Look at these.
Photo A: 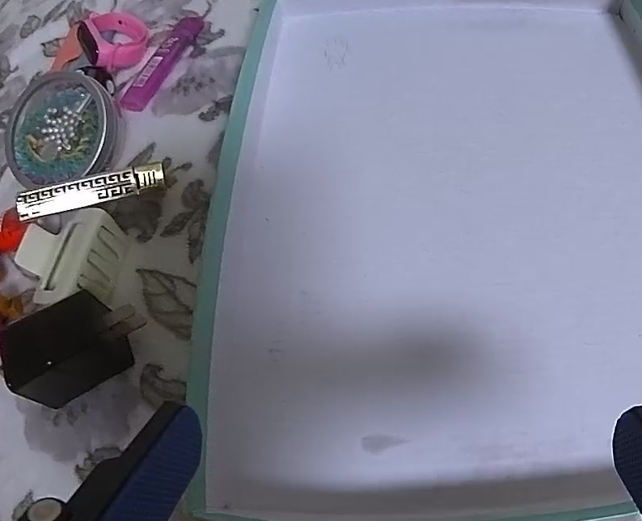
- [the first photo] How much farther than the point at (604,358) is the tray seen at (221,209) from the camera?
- 1.4 inches
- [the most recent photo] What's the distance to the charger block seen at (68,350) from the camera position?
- 7.2 inches
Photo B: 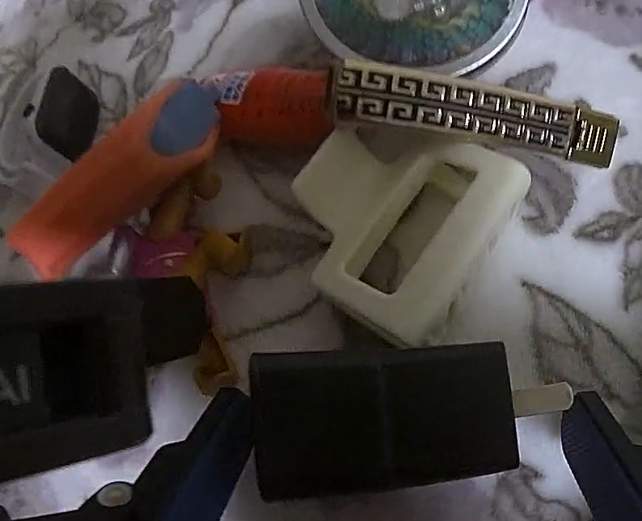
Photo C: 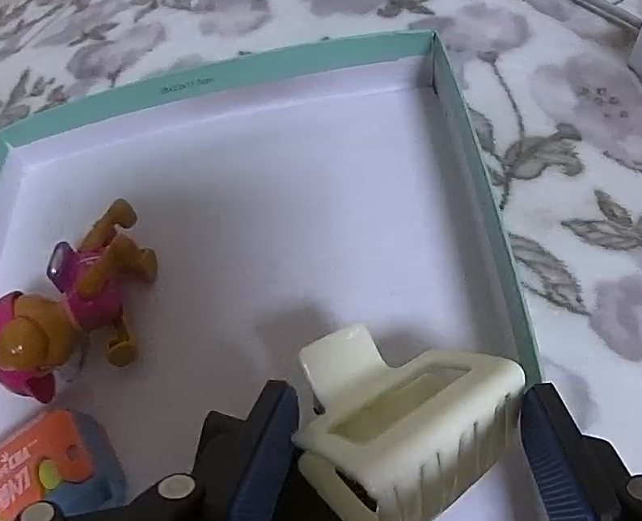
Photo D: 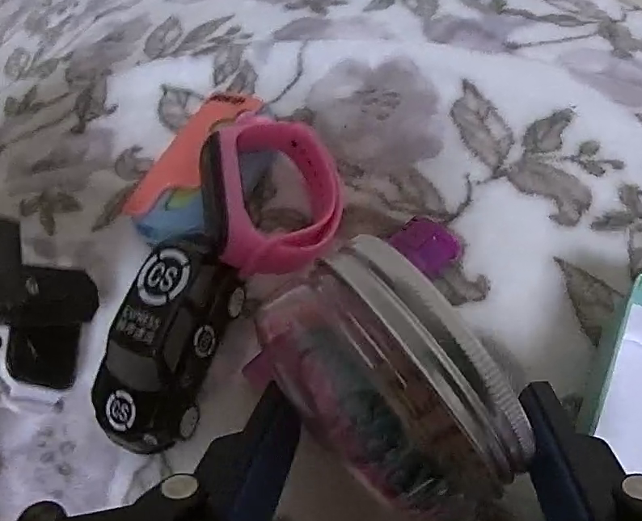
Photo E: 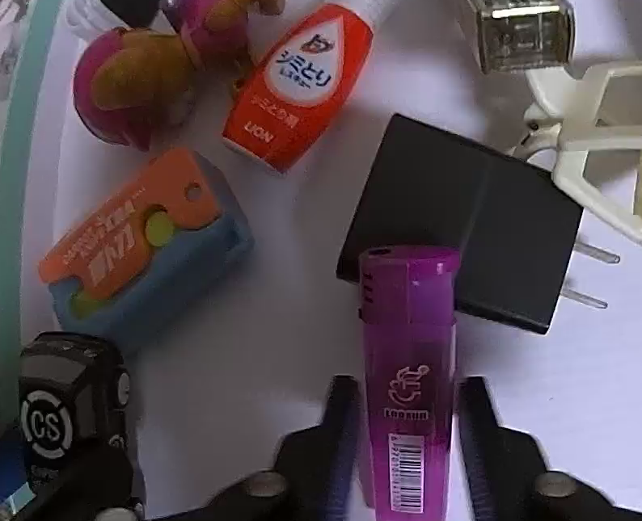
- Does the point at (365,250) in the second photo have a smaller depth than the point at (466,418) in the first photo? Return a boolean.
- True
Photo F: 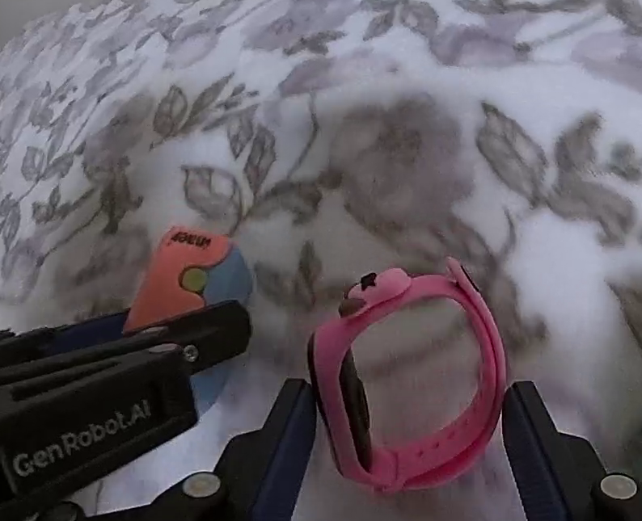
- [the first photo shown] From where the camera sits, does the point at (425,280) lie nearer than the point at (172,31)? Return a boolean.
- True
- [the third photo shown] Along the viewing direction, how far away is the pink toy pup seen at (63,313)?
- 6.4 inches
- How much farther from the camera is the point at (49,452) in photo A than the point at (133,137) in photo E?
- 2.2 inches
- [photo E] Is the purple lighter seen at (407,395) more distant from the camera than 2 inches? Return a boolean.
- True
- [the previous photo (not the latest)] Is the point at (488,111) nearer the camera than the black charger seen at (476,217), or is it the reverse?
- The black charger seen at (476,217)
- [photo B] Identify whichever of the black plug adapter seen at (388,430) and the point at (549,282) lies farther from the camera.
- The point at (549,282)
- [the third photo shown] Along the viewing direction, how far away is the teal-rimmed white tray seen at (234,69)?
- 8.3 inches
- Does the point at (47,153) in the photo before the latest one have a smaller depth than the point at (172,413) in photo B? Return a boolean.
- False
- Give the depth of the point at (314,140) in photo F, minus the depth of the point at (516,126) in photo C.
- 1.2 inches
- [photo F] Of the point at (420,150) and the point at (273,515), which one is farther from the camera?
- The point at (420,150)
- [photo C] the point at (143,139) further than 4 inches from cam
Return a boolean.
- True
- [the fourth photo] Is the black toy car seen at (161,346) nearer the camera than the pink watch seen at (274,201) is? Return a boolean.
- True
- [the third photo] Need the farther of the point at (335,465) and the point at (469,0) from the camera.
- The point at (469,0)
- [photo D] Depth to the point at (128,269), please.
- 7.4 inches
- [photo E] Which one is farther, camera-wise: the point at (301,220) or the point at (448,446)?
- The point at (301,220)
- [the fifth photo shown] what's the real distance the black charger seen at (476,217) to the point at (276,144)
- 2.3 inches
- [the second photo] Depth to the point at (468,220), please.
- 4.2 inches
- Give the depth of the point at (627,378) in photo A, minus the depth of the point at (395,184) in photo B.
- 1.7 inches
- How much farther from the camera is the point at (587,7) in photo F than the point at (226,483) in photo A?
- 1.4 inches
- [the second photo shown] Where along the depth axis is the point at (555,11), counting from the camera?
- 6.1 inches
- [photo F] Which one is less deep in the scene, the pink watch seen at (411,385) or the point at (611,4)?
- The pink watch seen at (411,385)
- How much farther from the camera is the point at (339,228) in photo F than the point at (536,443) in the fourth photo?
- 4.6 inches
